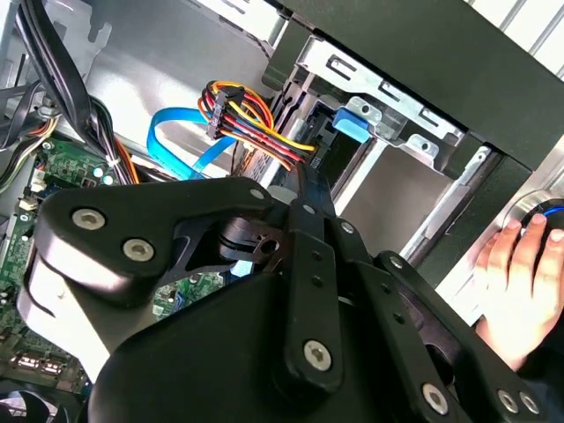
Between point (49,319) and point (321,160), the nearer to the camera turns out to be point (49,319).
Between point (237,343) and point (50,389), the more distant from the lens is point (50,389).
From point (237,343) to point (156,59) it is 27.1 centimeters.
The distance between the lens and point (458,84) is 13.9 centimeters.
The nearer to the camera, of point (77,21) and point (156,59), is point (77,21).
Going straight from point (321,160) to point (458,84) covers 6.5 centimeters.
